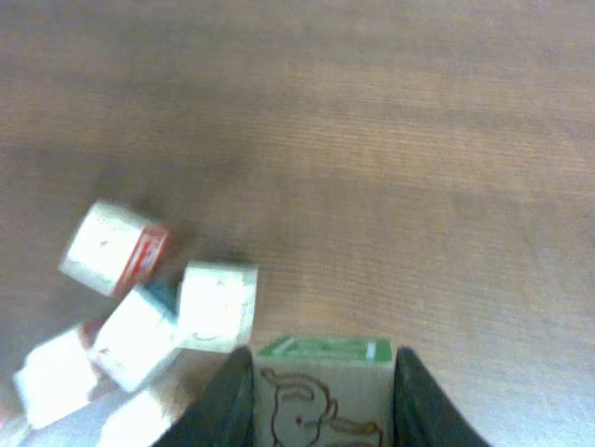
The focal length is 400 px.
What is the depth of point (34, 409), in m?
0.197
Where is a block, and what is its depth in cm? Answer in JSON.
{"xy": [322, 376], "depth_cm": 7.9}
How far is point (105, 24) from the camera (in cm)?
24.9
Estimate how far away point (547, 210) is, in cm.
21.1
